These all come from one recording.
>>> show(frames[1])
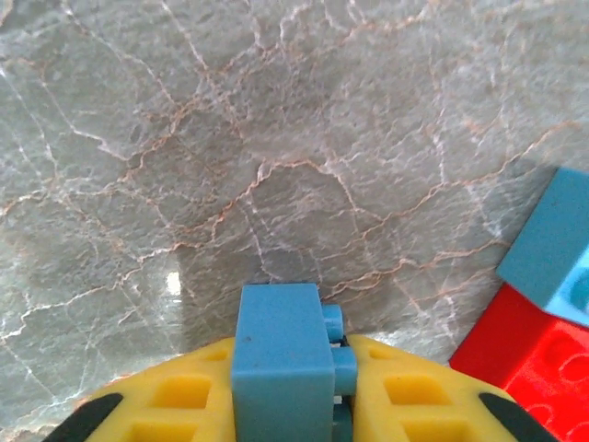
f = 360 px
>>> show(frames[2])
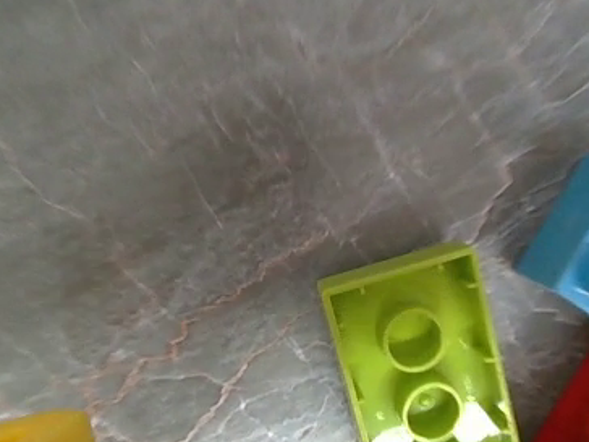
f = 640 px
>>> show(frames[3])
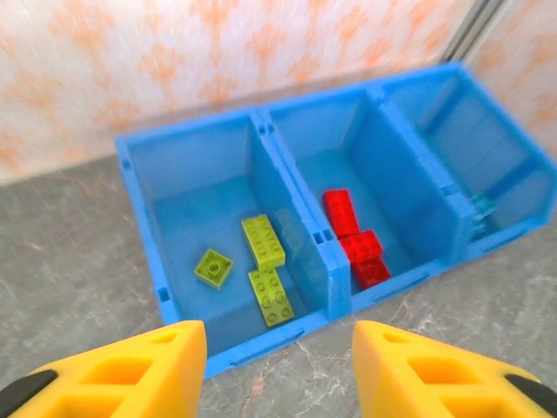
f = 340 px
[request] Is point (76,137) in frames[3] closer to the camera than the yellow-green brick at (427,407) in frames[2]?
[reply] no
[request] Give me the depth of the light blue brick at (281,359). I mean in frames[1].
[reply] about 68 mm
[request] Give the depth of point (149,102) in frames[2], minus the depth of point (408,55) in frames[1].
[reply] 50 mm
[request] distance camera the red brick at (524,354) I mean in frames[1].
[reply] about 88 mm
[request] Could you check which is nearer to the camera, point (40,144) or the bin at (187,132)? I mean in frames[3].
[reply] the bin at (187,132)
